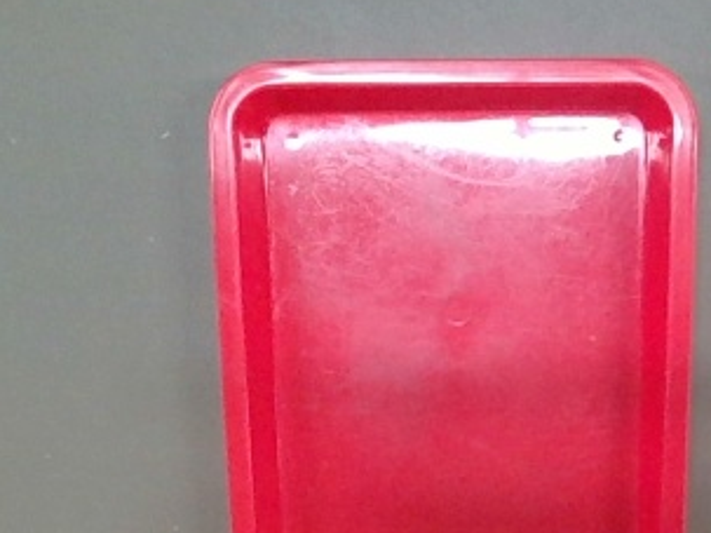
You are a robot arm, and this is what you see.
[request] is the point at 587,22 closer than 200 millimeters to the camera
[reply] no
[request] Estimate the camera's range to the tray at 451,351. A rough figure will do. Reply in plain English.
[reply] Along the camera's viewing axis, the tray at 451,351 is 535 millimeters out.
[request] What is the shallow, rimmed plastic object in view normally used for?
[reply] Holding or carrying items
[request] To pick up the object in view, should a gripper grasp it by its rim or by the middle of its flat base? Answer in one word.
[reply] Rim
[request] Could you estimate how far the point at 658,268 is from the camera? A rough figure will do. Reply in plain English.
[reply] Measured from the camera, the point at 658,268 is 498 millimeters away.
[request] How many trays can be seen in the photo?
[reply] Just one
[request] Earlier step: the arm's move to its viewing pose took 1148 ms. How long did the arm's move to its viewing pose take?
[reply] 1148 ms
